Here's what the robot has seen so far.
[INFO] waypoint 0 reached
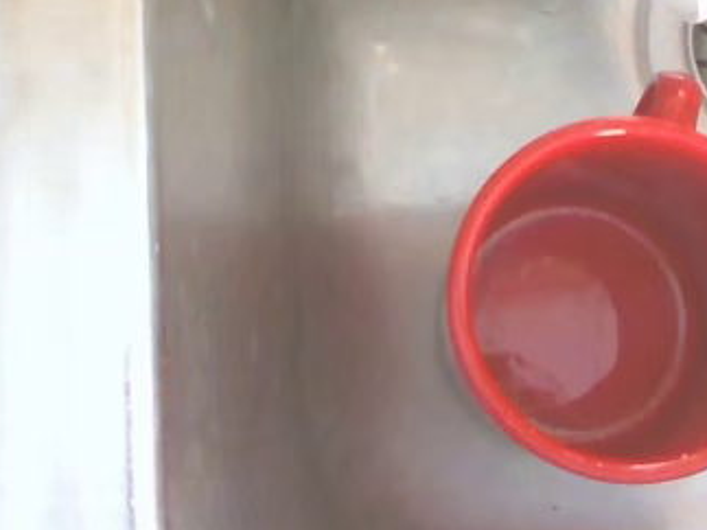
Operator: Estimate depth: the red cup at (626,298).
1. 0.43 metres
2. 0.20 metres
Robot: 1
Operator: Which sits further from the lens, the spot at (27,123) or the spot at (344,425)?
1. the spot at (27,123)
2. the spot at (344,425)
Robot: 2
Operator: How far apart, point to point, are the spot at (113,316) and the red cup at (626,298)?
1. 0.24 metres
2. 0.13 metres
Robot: 1
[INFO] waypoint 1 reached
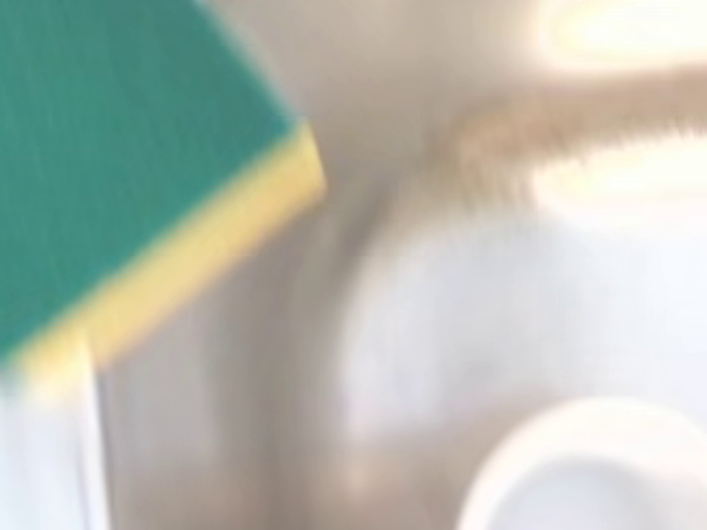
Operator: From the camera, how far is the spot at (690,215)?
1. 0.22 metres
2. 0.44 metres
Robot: 2
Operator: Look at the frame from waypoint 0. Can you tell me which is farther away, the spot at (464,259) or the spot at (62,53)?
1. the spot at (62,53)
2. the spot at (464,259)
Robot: 2
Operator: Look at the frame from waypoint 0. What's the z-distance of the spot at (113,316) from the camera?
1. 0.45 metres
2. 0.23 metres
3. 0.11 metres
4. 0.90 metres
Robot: 2
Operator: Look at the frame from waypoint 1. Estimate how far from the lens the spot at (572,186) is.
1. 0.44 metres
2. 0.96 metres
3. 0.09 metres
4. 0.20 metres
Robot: 1
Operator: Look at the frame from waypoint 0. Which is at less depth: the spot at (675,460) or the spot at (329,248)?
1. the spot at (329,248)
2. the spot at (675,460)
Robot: 2
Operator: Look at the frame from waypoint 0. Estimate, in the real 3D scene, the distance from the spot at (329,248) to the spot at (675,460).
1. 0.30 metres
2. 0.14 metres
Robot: 2
